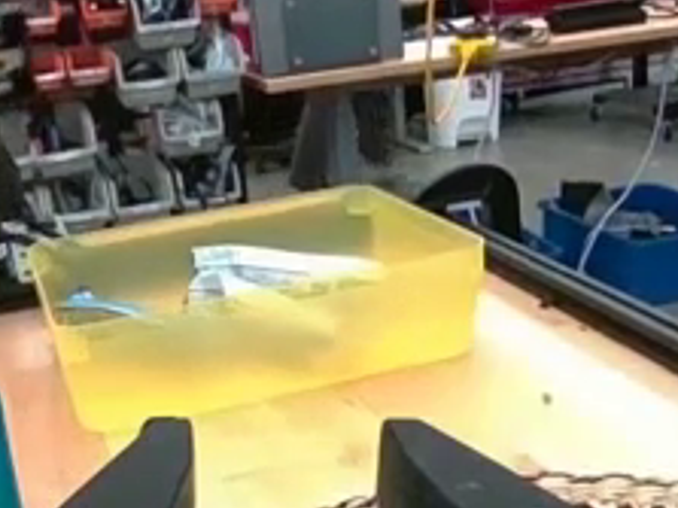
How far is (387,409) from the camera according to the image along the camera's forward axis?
548mm

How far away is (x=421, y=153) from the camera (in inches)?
162.44

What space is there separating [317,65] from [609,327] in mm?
1911

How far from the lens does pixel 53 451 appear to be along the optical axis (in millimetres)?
519

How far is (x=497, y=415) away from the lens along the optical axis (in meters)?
0.532

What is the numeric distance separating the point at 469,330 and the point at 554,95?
4.776 metres

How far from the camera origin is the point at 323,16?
2.444 metres

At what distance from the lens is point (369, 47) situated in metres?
2.512

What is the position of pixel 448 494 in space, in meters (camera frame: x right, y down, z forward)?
(0.009, 0.021, 0.088)

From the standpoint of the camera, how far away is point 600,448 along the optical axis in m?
0.490

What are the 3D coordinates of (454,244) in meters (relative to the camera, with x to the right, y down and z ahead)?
(0.067, -0.005, 0.611)

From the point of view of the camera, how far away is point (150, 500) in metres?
0.081

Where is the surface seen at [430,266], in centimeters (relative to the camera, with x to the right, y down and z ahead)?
(4.9, 0.7, 57.3)

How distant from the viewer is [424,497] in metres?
0.092

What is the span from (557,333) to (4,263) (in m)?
0.409

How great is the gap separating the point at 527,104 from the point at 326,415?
4.775m

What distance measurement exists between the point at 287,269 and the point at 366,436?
15.0 centimetres

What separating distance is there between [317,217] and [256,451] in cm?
24.5
